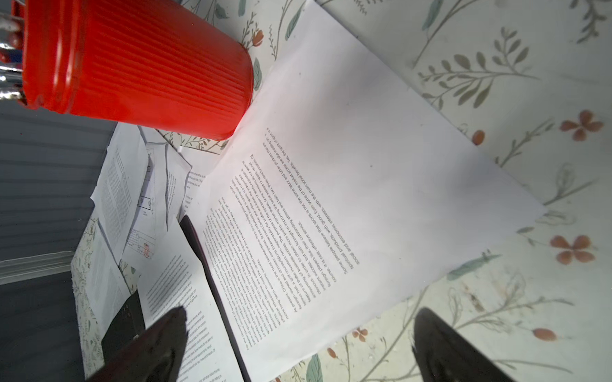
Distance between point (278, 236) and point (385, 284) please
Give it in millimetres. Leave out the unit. 100
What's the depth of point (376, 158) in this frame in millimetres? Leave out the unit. 167
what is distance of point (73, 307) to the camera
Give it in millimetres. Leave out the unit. 700
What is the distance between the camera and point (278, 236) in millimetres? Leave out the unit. 218
